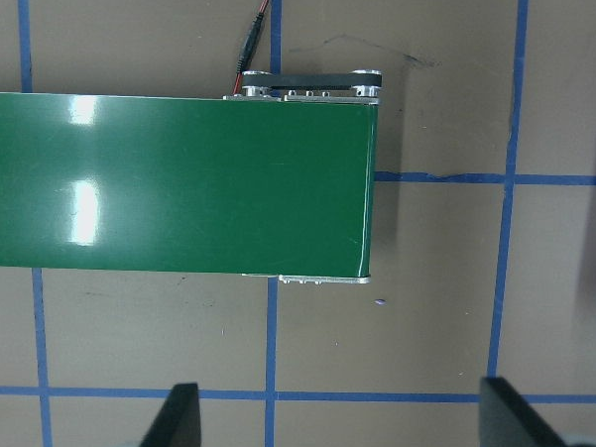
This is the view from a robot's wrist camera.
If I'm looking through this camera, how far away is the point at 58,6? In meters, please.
0.435 meters

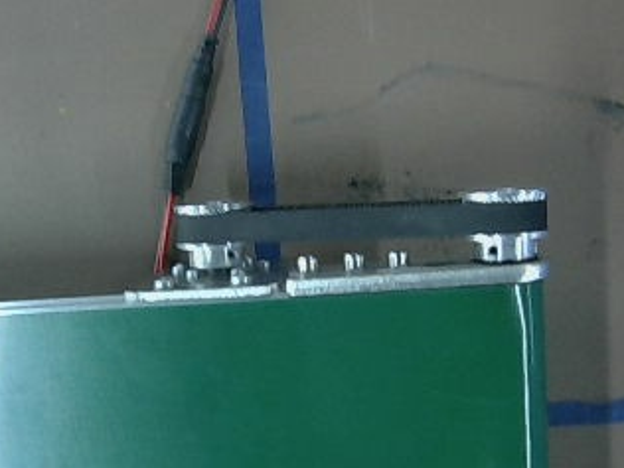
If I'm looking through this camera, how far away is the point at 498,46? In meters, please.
0.341 meters

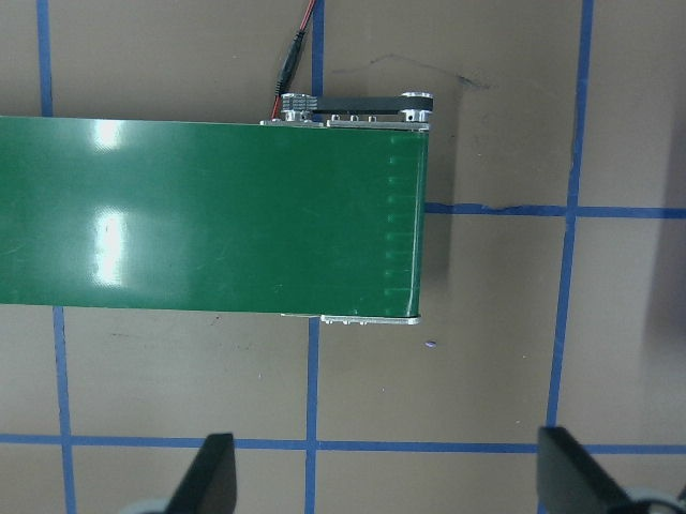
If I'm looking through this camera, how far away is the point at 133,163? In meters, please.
0.384 meters

